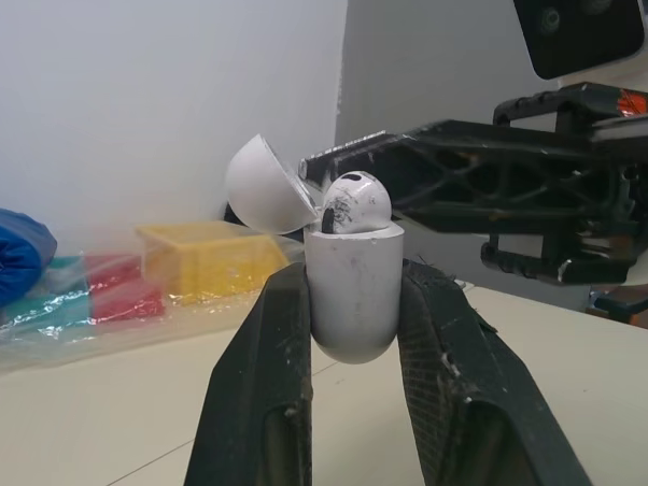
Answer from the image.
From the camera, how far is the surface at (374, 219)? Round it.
I'd estimate 9 cm.
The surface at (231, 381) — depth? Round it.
Around 6 cm.
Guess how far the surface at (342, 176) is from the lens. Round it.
Close to 9 cm.
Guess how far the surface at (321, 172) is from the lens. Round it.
Approximately 10 cm.
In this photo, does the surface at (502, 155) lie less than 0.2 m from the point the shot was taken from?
yep
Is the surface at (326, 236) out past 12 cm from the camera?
nope
